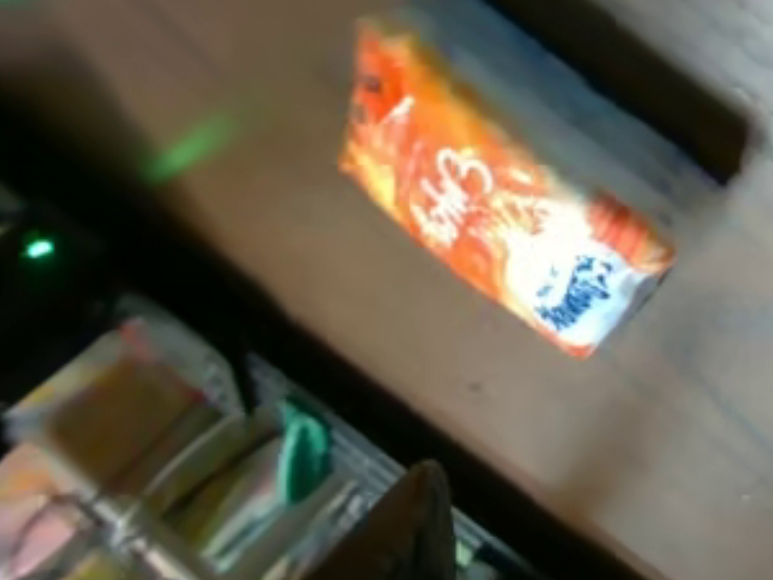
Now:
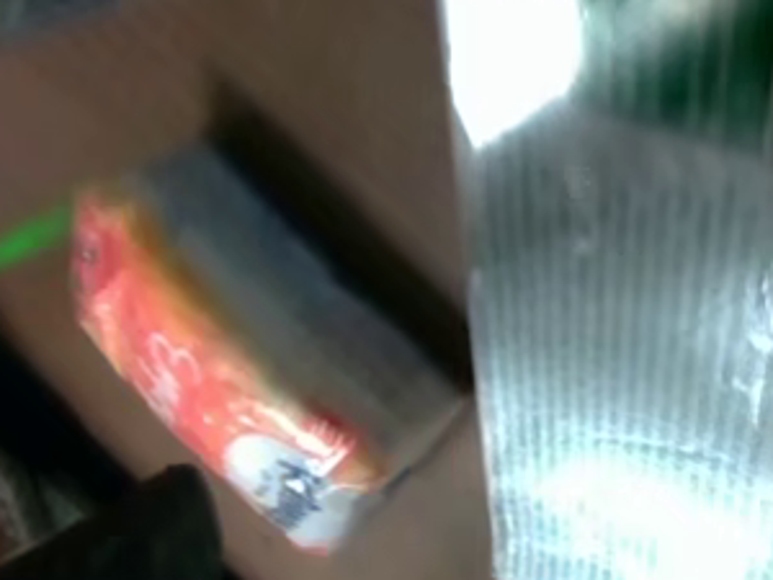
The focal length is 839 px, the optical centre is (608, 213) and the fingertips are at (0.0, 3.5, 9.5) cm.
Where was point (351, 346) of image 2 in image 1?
[623, 146]
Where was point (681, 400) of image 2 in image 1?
out of view
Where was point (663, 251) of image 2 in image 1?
out of view
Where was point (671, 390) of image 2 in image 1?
out of view
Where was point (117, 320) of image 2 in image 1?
[397, 149]
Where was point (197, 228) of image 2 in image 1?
[467, 50]
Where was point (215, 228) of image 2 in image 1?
[483, 49]
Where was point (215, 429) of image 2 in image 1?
[501, 237]
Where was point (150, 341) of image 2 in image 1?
[438, 159]
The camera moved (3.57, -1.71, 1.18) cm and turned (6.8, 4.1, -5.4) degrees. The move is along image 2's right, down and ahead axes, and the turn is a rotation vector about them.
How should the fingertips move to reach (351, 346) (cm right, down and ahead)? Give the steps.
In image 1: (623, 146)
Lens distortion: small
With the camera's turn undone = (623, 146) rotated by (-6.8, -4.1, 5.4) degrees = (565, 244)
Disparity in x = 565 - 351 = 214 px
Pixels from centre = 565 - 608 = -43 px
Depth = (focal length × move right - pixels from centre × move ahead) / disparity = (839 × 3.57 - (-43) × 1.18) / 214 = (2995.23 - (-50.74)) / 214 = 3045.97 / 214 = 14.2 cm
Right of the camera = (x - centre x) × depth / focal length = (351 - 608) × 14.2 / 839 = -4.3 cm
Down from the camera = (y - centre y) × depth / focal length = (346 - 213) × 14.2 / 839 = 2.3 cm
From the fingertips = (right, down, depth) - fingertips = (-4.3, 2.3, 14.2) - (0.0, 3.5, 9.5) = (-4.3, -1.2, 4.7) cm
Between the fingers? no
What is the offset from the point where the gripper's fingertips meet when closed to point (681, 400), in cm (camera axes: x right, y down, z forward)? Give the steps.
In image 1: out of view, so can't triangulate
Depth by eye ≈ 9.4 cm
Right of the camera = (x - centre x) × depth / focal length = (681 - 608) × 9.4 / 839 = 0.8 cm
Down from the camera = (y - centre y) × depth / focal length = (400 - 213) × 9.4 / 839 = 2.1 cm
From the fingertips = (right, down, depth) - fingertips = (0.8, 2.1, 9.4) - (0.0, 3.5, 9.5) = (0.8, -1.4, -0.1) cm
Between the fingers? maybe
